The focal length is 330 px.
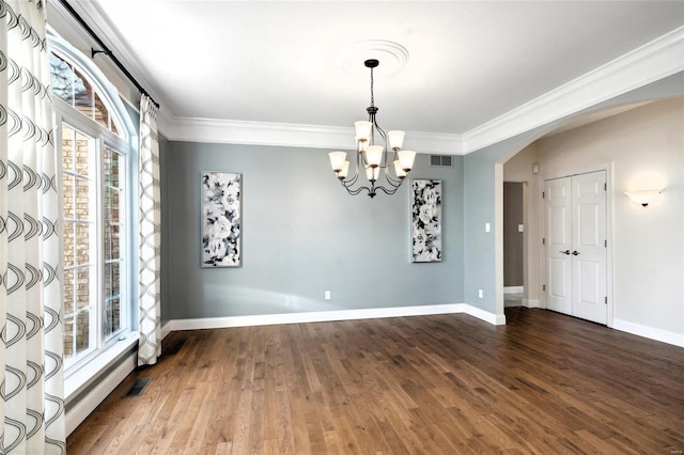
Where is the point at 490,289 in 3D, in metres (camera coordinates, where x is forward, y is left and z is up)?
(4.73, -2.13, -0.90)

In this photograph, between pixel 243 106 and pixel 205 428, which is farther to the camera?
pixel 243 106

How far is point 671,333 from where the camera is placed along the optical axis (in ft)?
12.3

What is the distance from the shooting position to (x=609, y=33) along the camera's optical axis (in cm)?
246

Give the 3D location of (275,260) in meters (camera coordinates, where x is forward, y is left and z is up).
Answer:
(4.67, 0.95, -0.46)

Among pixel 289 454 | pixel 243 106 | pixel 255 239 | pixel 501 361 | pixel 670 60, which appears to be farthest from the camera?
pixel 255 239

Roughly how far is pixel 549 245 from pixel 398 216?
2.61 meters

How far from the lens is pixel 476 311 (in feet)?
16.4

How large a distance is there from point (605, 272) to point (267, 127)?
16.6 feet

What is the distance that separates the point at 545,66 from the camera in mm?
2969

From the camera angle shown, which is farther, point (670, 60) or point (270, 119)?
point (270, 119)

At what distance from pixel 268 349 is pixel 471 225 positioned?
349cm

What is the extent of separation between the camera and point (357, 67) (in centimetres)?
290

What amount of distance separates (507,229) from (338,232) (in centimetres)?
418

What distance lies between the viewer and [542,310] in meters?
5.44

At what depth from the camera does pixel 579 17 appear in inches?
89.3

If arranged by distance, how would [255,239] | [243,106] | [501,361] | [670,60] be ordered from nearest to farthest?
[670,60]
[501,361]
[243,106]
[255,239]

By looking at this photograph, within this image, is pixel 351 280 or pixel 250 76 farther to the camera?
pixel 351 280

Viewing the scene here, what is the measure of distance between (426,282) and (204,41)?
13.9 ft

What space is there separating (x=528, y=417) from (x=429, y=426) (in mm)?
726

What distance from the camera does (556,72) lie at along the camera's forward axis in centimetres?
307

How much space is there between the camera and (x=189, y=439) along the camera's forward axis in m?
2.09

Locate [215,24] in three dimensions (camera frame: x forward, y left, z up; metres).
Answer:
(2.33, 0.90, 1.44)
